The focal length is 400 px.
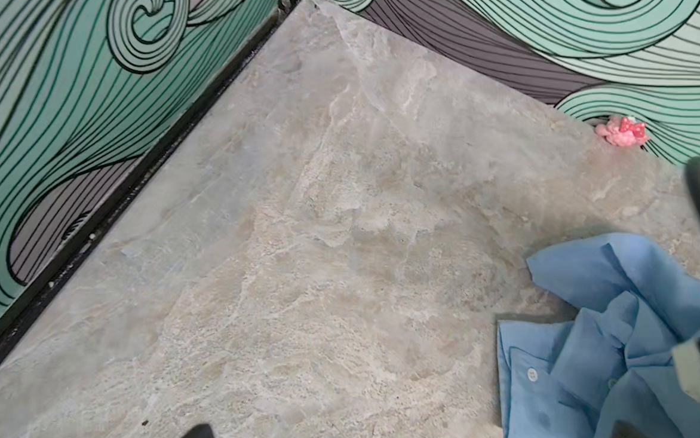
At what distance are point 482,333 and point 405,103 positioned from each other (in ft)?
0.970

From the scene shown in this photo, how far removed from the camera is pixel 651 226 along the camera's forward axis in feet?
1.625

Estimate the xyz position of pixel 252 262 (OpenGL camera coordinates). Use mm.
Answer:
(-90, -39, -411)

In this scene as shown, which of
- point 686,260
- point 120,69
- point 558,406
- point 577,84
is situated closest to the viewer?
point 558,406

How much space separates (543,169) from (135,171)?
510 mm

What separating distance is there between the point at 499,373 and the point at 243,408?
23.6cm

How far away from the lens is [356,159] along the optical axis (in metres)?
0.484

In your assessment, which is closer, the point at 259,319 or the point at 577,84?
the point at 259,319

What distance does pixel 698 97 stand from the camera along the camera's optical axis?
498 mm

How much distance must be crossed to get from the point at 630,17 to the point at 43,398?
0.711 metres

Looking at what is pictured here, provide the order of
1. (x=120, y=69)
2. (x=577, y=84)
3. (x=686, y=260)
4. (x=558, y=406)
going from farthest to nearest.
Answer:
(x=577, y=84)
(x=686, y=260)
(x=120, y=69)
(x=558, y=406)

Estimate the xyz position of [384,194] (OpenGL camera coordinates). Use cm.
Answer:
(4.3, 2.6, -46.6)

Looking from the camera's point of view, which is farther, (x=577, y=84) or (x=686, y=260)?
(x=577, y=84)

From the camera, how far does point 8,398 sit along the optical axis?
34.4cm

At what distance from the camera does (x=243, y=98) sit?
0.502 meters

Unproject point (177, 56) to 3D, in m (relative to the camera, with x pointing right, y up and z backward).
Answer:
(-0.191, 0.174, -0.492)

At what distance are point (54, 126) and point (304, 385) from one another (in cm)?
29.8

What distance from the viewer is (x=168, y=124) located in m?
0.523

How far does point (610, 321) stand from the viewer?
1.265 feet

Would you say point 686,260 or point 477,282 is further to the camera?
point 686,260

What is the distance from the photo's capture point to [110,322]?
1.228 feet

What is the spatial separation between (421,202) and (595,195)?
0.254 metres

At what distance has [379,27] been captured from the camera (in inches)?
23.56
